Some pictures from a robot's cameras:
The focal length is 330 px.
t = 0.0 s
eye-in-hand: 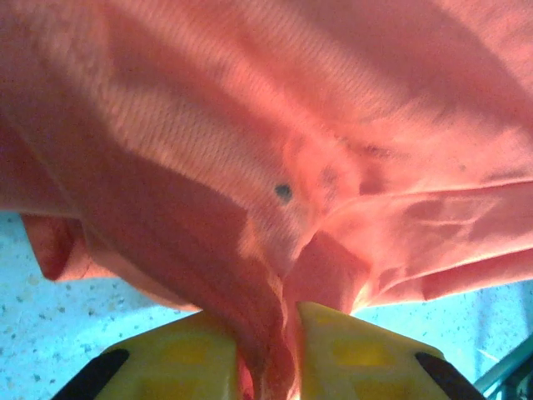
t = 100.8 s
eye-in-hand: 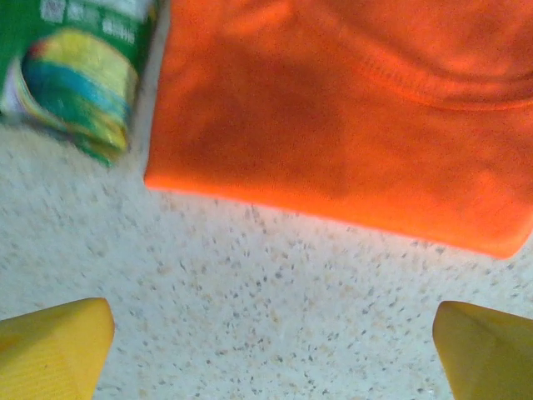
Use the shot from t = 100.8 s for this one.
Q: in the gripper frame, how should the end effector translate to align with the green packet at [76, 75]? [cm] left: 10.7 cm, then up: 5.4 cm
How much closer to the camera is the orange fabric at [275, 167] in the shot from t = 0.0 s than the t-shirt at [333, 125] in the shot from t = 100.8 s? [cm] 5.8 cm
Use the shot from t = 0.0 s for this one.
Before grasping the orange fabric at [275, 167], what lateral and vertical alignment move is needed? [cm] right: 0.1 cm, then up: 3.6 cm
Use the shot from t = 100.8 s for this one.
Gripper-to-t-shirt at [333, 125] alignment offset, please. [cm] right: 3.0 cm, then up: 3.3 cm
